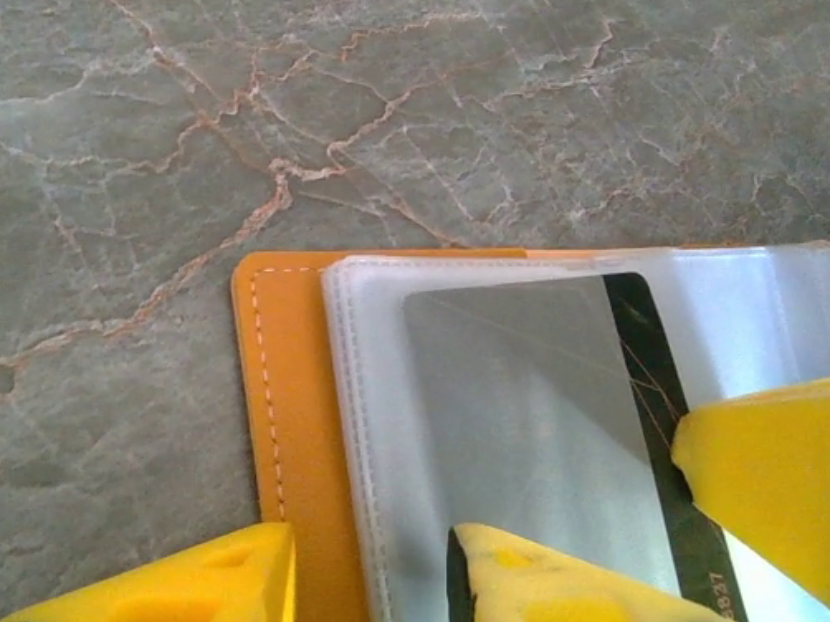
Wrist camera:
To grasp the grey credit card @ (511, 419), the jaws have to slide right.
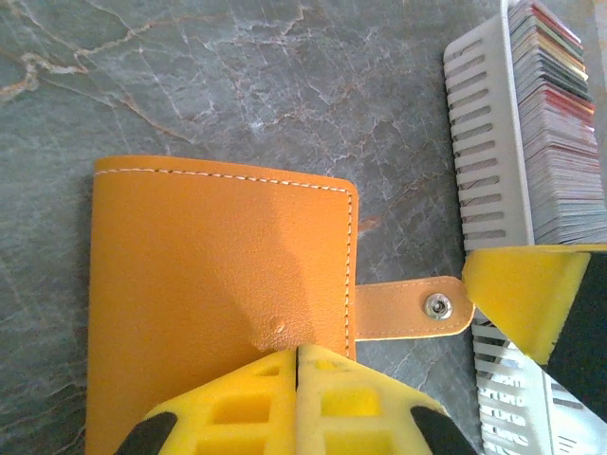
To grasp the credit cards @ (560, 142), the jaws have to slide right.
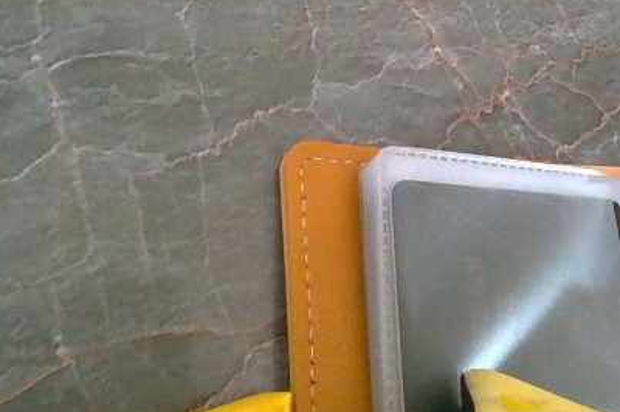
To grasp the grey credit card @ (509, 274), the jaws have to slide right.
